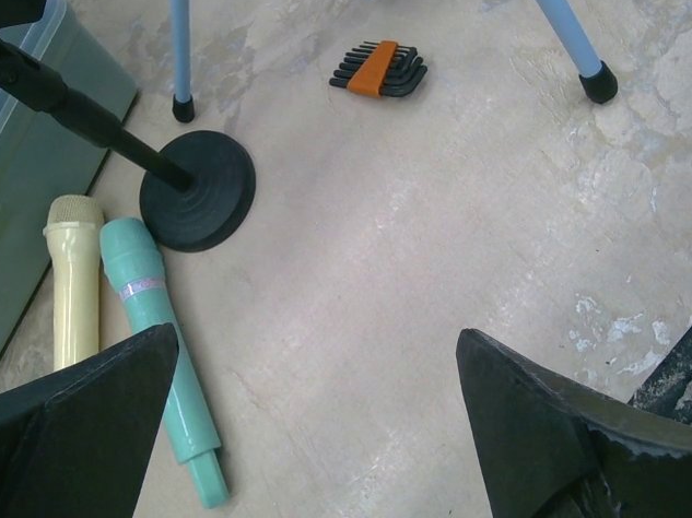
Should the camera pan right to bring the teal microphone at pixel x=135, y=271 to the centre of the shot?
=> no
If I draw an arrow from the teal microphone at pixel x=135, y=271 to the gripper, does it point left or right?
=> right
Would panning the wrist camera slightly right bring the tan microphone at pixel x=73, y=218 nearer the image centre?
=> no
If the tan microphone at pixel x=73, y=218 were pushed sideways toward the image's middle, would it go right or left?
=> right
